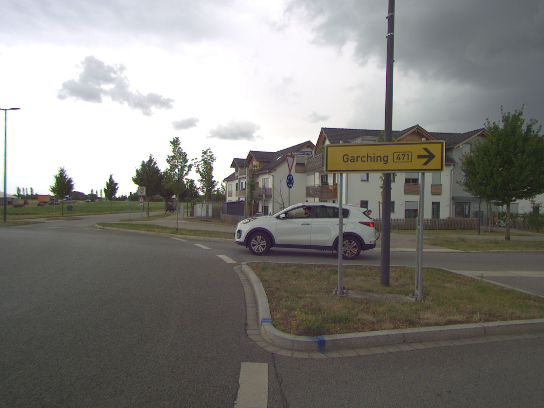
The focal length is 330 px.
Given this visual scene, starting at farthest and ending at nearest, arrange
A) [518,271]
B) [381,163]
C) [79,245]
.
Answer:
[79,245] → [518,271] → [381,163]

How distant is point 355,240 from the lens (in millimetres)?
9991

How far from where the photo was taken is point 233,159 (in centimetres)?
5839

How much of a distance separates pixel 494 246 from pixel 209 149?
26.2 m

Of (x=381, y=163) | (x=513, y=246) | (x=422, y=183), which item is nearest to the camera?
(x=381, y=163)

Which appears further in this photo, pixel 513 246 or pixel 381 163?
pixel 513 246

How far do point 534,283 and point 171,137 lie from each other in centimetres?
1763

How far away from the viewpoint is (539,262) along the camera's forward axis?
33.3 ft

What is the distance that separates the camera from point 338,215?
33.8 feet

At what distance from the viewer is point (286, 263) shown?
7906 millimetres

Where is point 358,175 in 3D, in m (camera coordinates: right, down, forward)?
(1.42, -0.44, 5.59)

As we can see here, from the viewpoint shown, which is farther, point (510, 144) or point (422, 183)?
point (422, 183)

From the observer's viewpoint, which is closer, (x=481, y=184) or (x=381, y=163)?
(x=381, y=163)

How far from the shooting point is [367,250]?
11.6 metres

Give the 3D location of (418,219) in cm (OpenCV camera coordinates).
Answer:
(1261, 125, 2952)

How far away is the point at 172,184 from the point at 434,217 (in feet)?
73.8

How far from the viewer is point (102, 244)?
35.8ft

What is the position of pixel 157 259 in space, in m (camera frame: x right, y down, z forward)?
(-2.85, 1.33, 8.21)

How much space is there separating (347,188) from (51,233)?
25.1 metres

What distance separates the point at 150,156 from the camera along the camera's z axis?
3660cm

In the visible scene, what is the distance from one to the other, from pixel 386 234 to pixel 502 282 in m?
13.4

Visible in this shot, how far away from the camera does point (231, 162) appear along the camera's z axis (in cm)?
5853

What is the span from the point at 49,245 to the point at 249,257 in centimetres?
639
